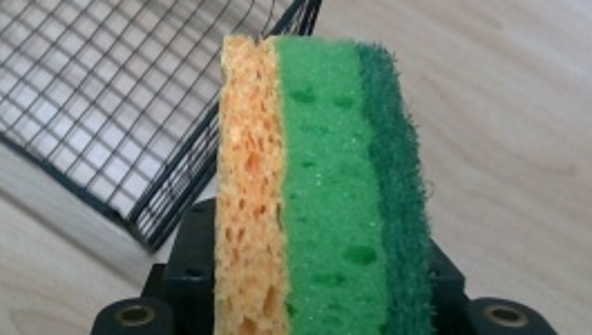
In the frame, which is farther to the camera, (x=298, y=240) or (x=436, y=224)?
(x=436, y=224)

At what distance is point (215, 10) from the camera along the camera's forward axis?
10.96 inches

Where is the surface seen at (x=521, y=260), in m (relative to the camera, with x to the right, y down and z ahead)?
(0.116, 0.048, 0.259)

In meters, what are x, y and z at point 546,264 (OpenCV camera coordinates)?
(0.129, 0.051, 0.260)

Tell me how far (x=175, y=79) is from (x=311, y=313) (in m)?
0.218

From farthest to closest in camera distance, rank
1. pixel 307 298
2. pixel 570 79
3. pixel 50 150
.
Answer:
pixel 570 79 → pixel 50 150 → pixel 307 298

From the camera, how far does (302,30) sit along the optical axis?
10.41 inches

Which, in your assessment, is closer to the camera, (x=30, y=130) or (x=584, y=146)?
(x=30, y=130)

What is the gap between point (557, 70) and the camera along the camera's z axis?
0.988ft

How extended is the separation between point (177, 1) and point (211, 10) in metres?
0.019

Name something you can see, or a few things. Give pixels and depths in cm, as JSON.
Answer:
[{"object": "sponge", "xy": [322, 249], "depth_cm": 6.7}]

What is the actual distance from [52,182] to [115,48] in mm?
80

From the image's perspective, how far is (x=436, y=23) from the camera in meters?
0.299

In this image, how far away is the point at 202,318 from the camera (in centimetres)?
7.8

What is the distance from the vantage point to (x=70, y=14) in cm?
26.2

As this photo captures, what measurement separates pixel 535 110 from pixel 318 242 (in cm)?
26.1

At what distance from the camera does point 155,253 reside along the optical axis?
0.229 m

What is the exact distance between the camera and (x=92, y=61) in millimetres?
256
